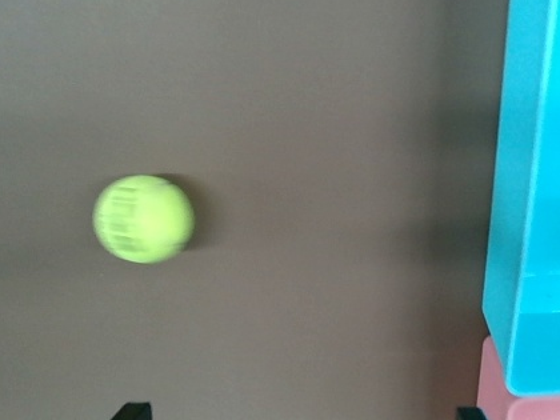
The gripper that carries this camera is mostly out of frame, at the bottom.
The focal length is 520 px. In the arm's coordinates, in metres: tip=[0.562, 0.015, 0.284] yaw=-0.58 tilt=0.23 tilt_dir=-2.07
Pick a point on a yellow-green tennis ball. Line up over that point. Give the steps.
Yellow-green tennis ball: pixel (144, 222)
Going straight down, the gripper lands at: (318, 189)
Offset right in the image ≈ -0.128 m
Offset up in the image ≈ -0.010 m
Image right, in the arm's axes = (cos(yaw), sin(yaw)) = (cos(-0.58), sin(-0.58)) = (0.836, -0.548)
Image up, in the arm's axes = (-sin(yaw), cos(yaw)) = (0.548, 0.836)
Move = offset right × image right + offset up × image up = -0.128 × (0.836, -0.548) + (-0.010) × (0.548, 0.836) = (-0.112, 0.062) m
Goal = tip + move = (0.562, 0.015) + (-0.112, 0.062) = (0.450, 0.077) m
Length of the move = √((-0.112)² + 0.062²) = 0.128 m
Lined up before moving (within 0.02 m)? 0.128 ≥ 0.02, so no
